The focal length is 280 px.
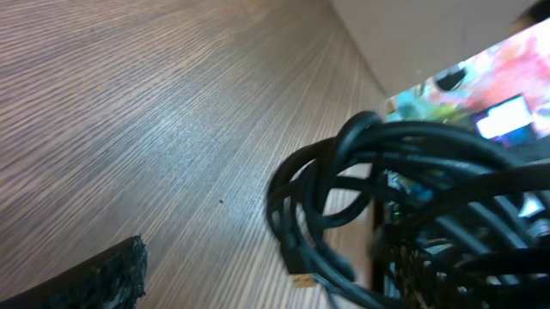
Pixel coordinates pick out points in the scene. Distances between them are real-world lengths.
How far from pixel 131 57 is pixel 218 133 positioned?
0.090 m

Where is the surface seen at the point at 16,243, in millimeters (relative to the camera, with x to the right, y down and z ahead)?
(-121, 41, 129)

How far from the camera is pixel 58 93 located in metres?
0.164

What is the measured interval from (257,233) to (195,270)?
69 millimetres

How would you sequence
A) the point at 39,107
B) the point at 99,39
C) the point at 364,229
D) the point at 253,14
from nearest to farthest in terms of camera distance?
the point at 39,107 < the point at 99,39 < the point at 253,14 < the point at 364,229

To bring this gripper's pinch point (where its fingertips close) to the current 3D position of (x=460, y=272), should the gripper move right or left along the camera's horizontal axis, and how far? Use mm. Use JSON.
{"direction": "right", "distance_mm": 48}

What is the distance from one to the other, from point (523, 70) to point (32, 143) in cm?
252.9

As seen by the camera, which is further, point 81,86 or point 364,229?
point 364,229

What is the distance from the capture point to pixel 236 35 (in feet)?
1.088

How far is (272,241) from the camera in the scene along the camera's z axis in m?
0.259

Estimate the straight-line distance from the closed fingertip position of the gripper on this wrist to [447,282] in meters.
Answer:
0.051

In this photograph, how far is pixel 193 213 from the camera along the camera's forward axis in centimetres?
20.6

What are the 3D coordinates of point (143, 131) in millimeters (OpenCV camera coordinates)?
(-94, -17, 197)

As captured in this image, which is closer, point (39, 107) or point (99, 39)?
point (39, 107)

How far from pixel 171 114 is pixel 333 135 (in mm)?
283

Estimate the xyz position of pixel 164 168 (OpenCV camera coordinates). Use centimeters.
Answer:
(-8.0, 1.0, 20.0)

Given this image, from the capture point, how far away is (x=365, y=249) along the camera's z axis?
396 mm

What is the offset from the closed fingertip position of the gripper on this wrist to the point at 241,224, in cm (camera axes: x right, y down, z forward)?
(-2.8, 2.5, 14.2)

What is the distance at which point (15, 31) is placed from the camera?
159 millimetres

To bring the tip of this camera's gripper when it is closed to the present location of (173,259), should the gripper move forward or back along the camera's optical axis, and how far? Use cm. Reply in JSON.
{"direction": "forward", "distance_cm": 8.7}

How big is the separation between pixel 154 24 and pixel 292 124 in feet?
0.621

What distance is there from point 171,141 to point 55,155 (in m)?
0.075

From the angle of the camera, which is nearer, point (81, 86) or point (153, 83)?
point (81, 86)

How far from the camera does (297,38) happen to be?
0.474 metres

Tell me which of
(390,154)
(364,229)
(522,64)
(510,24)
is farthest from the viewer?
(522,64)

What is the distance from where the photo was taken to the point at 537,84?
6.095 ft

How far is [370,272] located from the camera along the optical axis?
38.5cm
